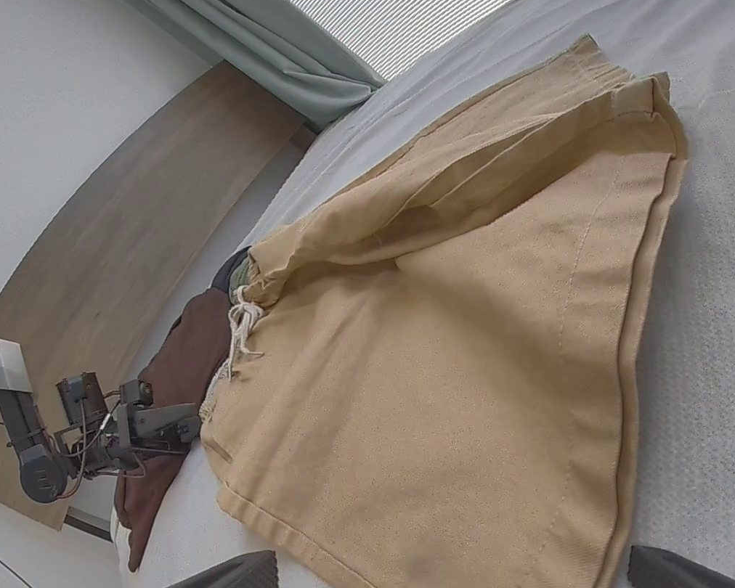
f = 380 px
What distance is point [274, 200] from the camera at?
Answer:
42.9 in
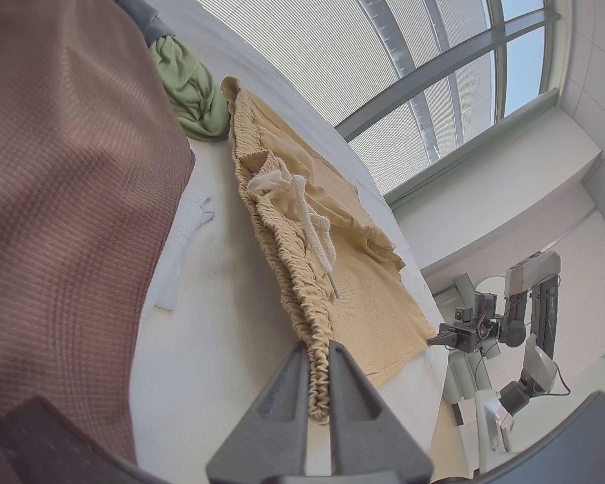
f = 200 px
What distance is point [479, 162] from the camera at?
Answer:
62.9 in
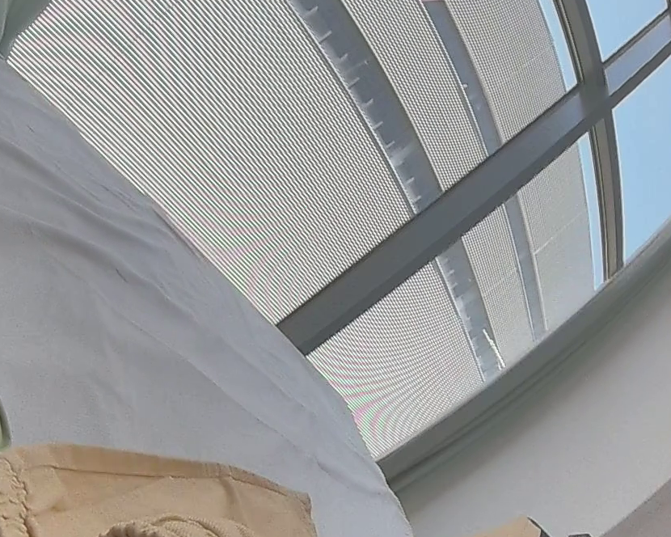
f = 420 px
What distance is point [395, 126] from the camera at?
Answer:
56.3 in
